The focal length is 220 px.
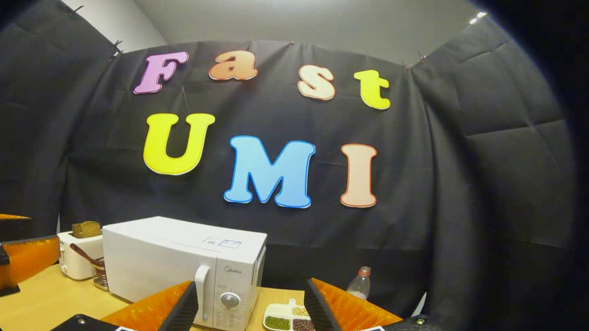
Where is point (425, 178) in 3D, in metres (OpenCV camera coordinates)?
(0.624, 0.043, 0.879)

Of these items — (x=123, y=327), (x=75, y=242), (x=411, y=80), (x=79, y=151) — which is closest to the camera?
(x=123, y=327)

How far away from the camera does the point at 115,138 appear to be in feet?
2.604

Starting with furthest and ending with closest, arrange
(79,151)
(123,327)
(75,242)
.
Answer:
(79,151)
(75,242)
(123,327)

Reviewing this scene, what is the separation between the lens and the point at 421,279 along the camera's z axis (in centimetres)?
75.4

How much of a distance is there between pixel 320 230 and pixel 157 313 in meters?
0.779

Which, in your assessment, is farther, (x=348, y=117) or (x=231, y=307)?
(x=348, y=117)

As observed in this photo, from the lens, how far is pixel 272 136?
88.3 cm

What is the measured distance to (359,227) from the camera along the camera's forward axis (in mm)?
812

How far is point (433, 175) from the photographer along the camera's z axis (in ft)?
2.862

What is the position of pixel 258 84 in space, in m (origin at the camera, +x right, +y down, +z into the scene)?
(-0.154, -0.445, 0.963)

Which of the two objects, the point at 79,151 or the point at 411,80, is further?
the point at 411,80

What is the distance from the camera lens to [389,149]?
2.990 feet

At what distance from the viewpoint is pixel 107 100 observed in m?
0.817

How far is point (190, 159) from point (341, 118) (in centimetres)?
69.1

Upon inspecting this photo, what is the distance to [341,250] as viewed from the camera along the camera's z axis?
78.4cm

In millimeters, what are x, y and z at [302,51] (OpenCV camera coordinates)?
(81, -751, 1087)

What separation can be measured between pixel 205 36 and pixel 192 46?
3.904 ft

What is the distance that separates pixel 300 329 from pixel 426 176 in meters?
0.875

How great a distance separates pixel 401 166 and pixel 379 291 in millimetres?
625

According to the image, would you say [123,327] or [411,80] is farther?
[411,80]

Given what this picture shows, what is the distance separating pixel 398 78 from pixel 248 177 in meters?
1.080

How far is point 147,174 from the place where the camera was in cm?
79.3
